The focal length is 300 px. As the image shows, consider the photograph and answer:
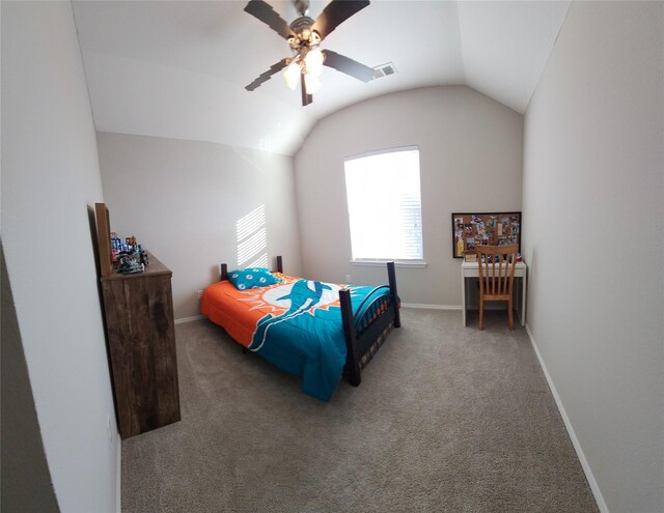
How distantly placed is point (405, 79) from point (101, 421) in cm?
402

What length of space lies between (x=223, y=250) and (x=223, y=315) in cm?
120

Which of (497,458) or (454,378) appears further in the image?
(454,378)

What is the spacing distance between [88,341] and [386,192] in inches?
147

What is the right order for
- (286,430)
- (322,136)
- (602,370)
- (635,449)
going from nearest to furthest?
(635,449) < (602,370) < (286,430) < (322,136)

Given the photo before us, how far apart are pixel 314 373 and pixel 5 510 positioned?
181 centimetres

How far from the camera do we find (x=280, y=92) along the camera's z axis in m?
3.69

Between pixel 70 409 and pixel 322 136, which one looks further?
pixel 322 136

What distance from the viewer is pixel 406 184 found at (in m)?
4.09

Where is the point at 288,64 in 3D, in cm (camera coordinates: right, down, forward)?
(-33, -145, 230)

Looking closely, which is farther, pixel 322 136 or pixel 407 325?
pixel 322 136

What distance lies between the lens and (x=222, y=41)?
265cm

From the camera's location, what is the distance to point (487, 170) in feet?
11.9

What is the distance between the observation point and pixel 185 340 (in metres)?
3.42

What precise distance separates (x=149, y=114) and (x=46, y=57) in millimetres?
2676

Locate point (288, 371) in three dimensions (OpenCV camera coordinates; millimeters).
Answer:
(-339, 906, 2391)

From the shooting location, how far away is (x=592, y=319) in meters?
1.49

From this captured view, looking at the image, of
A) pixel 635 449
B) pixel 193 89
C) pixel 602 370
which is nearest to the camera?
pixel 635 449

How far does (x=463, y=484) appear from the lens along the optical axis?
1517mm

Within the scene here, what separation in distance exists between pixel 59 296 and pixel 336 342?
175cm

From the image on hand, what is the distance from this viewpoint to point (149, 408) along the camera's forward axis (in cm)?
200

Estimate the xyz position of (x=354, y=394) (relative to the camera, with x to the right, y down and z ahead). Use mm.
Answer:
(168, 1038, 2285)

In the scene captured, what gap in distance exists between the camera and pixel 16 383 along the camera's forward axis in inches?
19.2
